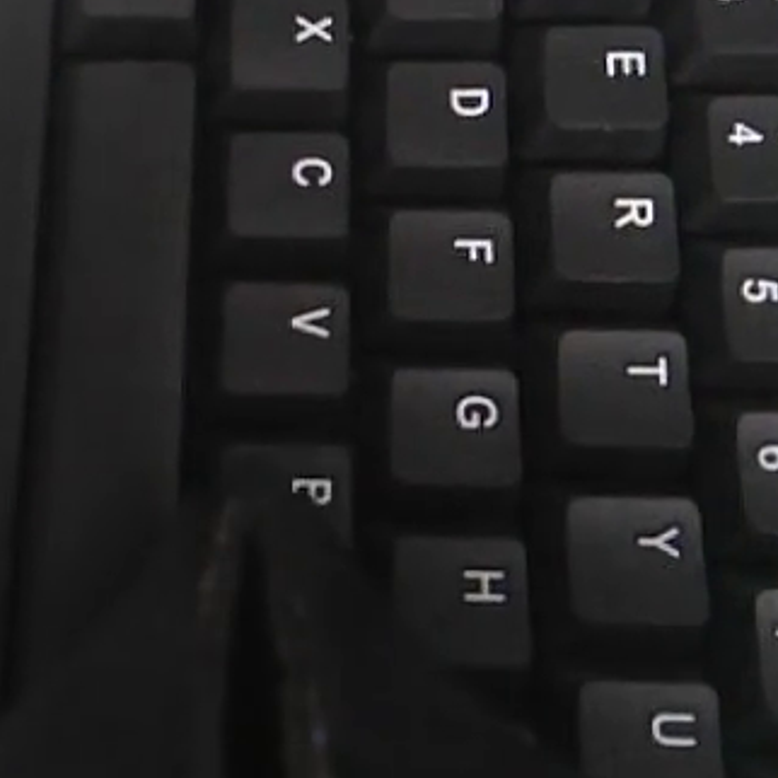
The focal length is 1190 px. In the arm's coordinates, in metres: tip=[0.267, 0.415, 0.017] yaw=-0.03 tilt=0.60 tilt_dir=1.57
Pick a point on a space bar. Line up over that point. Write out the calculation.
Space bar: pixel (126, 259)
Where the gripper would land: (246, 641)
Error right in the picture: about -0.014 m
Error up in the picture: about 0.043 m
Picture right, in the arm's axes = (cos(yaw), sin(yaw)) = (cos(-0.03), sin(-0.03)) = (1.000, -0.030)
Picture up, in the arm's axes = (-sin(yaw), cos(yaw)) = (0.030, 1.000)
Move = error right * picture right + error up * picture up = -0.014 * (1.000, -0.030) + 0.043 * (0.030, 1.000) = (-0.013, 0.043) m
Goal = tip + move = (0.267, 0.415) + (-0.013, 0.043) = (0.254, 0.458) m
Length of the move = sqrt((-0.013)^2 + 0.043^2) = 0.045 m
Lined up to begin with (within 0.02 m)? 0.045 >= 0.02, so no
